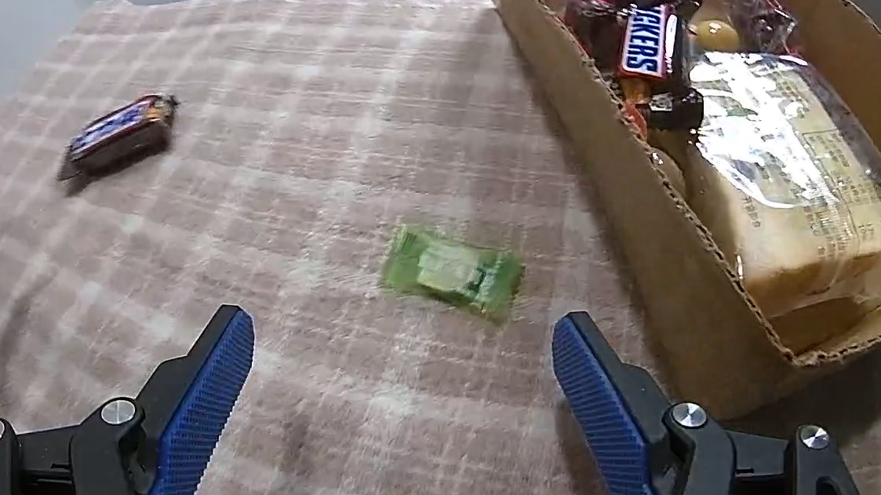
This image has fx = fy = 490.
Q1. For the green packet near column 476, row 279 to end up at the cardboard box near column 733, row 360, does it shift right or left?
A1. right

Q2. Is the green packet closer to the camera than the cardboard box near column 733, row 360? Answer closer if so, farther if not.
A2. farther

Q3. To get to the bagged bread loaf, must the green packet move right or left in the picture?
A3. right

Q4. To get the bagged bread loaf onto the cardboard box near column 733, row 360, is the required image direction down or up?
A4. down

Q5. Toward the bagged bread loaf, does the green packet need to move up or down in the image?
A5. up

